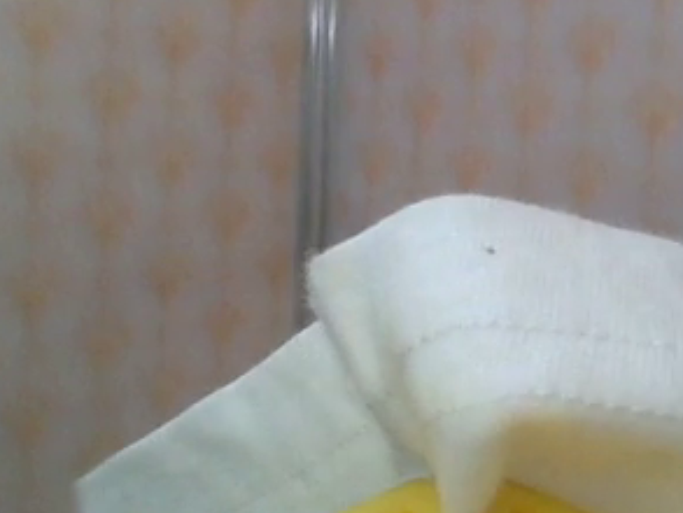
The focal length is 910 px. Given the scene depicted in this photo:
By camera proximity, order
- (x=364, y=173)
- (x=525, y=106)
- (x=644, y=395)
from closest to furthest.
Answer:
(x=644, y=395), (x=525, y=106), (x=364, y=173)

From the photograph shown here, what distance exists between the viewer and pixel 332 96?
1068mm

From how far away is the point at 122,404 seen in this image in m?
0.982

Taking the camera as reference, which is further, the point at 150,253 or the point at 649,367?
the point at 150,253

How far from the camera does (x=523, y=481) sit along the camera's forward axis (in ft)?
0.260

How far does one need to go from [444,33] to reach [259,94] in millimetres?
222

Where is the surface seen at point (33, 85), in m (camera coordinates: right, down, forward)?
(-0.280, -0.159, 0.872)

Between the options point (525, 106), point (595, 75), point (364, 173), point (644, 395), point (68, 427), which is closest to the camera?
point (644, 395)

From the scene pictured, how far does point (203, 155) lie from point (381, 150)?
0.636ft

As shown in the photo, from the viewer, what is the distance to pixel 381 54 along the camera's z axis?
40.17 inches

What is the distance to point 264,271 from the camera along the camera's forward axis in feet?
3.520

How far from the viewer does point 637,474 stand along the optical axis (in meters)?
0.076

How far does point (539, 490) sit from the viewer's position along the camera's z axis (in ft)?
0.261

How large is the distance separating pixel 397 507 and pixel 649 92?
2.484 feet

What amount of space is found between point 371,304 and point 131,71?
2.895 ft

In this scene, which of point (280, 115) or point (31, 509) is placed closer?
point (31, 509)

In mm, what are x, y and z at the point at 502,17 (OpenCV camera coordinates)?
(161, -240, 888)

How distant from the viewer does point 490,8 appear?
898mm

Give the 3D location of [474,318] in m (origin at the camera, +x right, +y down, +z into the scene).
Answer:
(0.012, 0.006, 0.083)

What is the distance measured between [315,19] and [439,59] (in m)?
0.179

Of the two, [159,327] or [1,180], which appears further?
[159,327]

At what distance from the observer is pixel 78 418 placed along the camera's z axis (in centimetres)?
95.1

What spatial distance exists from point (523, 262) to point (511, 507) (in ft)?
0.075
